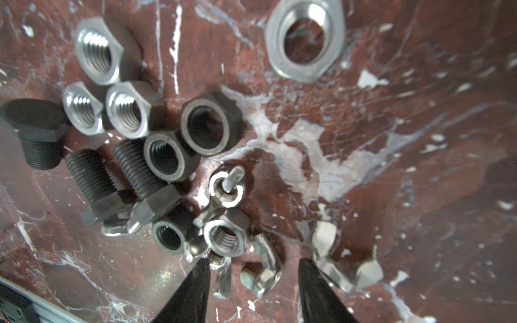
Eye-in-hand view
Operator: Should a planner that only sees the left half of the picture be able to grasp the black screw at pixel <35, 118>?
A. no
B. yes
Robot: B
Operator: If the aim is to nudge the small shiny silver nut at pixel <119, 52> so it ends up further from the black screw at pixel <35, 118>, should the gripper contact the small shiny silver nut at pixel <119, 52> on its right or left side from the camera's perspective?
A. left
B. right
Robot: A
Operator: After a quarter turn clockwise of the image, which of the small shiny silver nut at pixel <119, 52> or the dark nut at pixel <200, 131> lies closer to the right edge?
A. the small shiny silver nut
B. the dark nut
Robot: A
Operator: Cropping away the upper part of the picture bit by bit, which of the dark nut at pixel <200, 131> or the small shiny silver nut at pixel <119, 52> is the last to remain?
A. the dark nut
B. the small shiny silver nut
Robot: A
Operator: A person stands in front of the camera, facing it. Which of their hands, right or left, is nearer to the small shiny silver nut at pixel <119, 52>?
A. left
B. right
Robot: B
